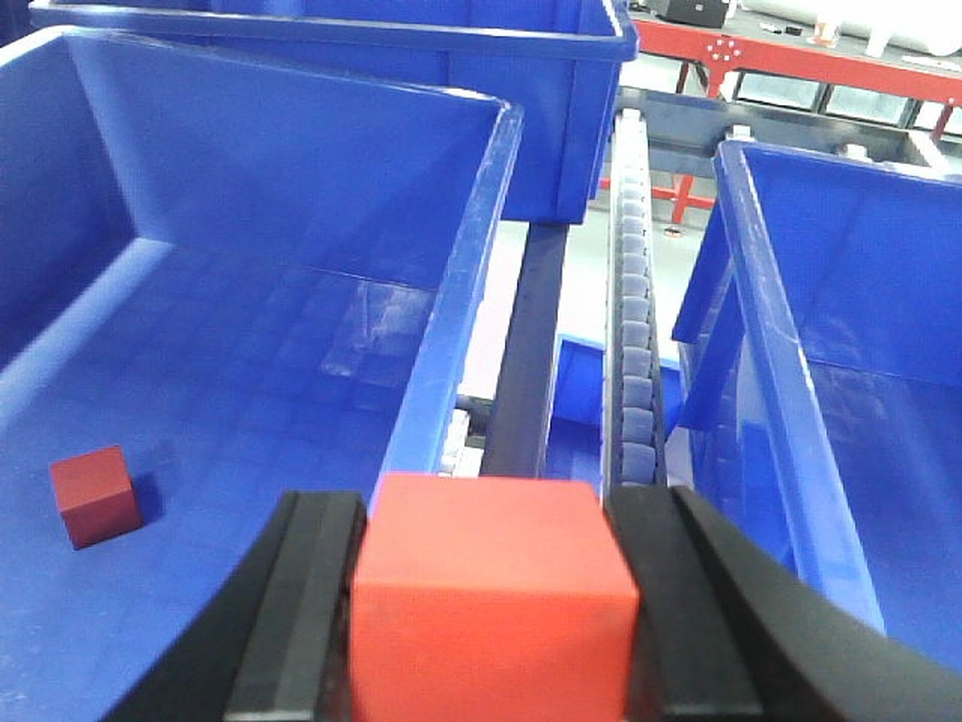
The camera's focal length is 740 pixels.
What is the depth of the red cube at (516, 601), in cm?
8.4
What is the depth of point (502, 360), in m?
0.538
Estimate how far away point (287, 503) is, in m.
0.104
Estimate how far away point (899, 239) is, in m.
0.549
